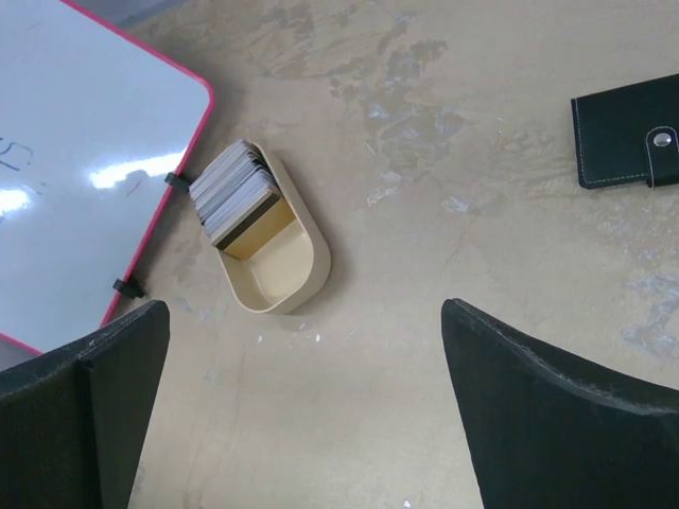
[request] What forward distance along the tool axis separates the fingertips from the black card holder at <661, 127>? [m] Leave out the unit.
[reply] 0.192
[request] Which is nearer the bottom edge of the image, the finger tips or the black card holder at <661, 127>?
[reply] the finger tips
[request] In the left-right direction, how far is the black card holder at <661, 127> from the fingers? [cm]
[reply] 25.0 to the right
